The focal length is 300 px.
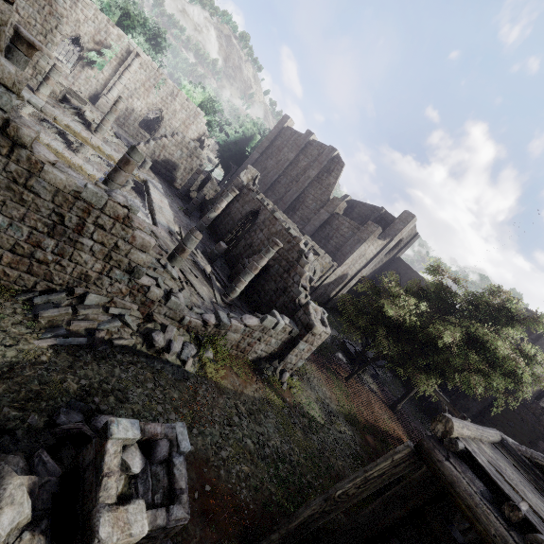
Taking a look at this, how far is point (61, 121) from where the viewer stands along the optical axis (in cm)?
1712

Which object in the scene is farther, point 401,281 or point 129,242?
point 401,281

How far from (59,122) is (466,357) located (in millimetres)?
26668

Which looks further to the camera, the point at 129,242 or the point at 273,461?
the point at 273,461

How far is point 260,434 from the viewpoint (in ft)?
33.6

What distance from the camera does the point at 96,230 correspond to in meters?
7.97

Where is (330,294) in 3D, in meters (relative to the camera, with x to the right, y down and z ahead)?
(6.55, 2.51, 33.83)

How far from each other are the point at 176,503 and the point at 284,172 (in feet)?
119

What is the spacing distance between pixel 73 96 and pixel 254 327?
26081 mm

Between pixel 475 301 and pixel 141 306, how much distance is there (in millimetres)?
20893

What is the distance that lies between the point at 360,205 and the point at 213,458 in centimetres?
3824

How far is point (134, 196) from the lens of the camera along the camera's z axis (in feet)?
58.4

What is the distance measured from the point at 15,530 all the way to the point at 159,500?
162 centimetres

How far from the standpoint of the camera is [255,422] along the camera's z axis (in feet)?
34.7

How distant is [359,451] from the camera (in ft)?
46.6

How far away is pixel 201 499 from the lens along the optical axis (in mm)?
7087

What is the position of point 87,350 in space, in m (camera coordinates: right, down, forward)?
(-4.88, 2.07, 8.00)

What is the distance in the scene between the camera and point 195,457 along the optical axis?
25.6ft

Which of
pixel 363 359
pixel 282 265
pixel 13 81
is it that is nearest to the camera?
pixel 13 81

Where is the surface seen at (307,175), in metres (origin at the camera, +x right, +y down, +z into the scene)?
(4.12, -11.07, 34.62)

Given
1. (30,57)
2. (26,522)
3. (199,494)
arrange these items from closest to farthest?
(26,522) < (199,494) < (30,57)

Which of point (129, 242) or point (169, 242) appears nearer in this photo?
point (129, 242)

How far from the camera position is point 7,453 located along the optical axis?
4867mm
